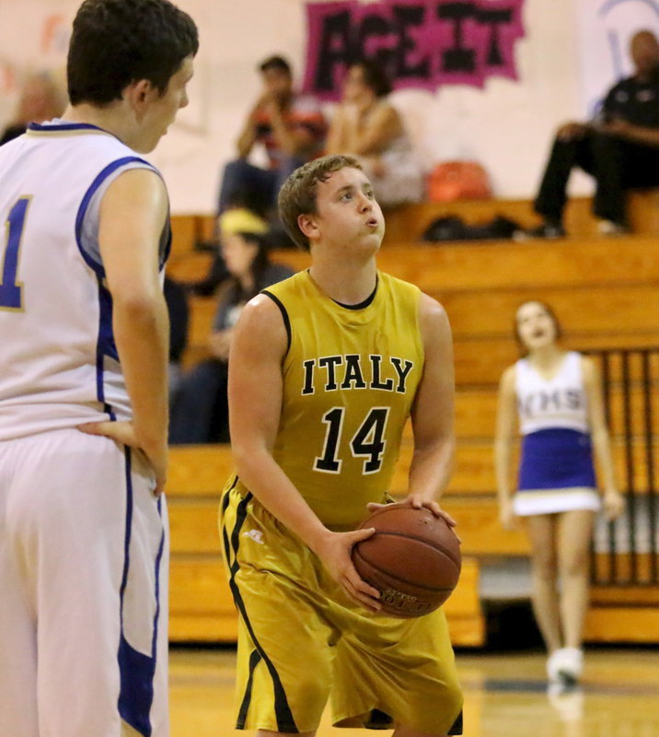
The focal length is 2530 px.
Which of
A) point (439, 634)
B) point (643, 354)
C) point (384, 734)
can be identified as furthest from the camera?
point (643, 354)

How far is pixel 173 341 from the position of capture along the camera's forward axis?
51.0ft

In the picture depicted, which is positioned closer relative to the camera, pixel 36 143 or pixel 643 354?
pixel 36 143

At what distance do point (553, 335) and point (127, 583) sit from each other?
8.78 meters

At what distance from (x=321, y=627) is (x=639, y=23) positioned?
570 inches

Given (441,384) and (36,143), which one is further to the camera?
(441,384)

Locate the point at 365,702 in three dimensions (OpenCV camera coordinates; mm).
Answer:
(89, 813, 6168)

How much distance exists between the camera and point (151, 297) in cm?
414

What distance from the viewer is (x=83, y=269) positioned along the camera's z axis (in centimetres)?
425

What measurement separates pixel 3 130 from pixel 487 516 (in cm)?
943

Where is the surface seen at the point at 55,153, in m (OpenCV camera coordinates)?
(-0.48, -0.38, 4.43)

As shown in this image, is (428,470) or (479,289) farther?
(479,289)

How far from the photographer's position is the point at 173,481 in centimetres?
1470

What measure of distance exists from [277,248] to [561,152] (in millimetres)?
2276

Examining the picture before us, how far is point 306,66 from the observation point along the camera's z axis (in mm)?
21391

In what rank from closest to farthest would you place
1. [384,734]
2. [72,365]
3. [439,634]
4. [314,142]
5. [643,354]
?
[72,365] → [439,634] → [384,734] → [643,354] → [314,142]

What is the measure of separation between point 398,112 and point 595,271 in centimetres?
299

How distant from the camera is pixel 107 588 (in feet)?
13.7

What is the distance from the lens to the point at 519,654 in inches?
538

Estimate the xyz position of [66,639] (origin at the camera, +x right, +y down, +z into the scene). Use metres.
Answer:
(-0.43, 0.44, 4.14)

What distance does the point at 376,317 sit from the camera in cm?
627

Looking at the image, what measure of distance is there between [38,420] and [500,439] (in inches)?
339

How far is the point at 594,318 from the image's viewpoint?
633 inches
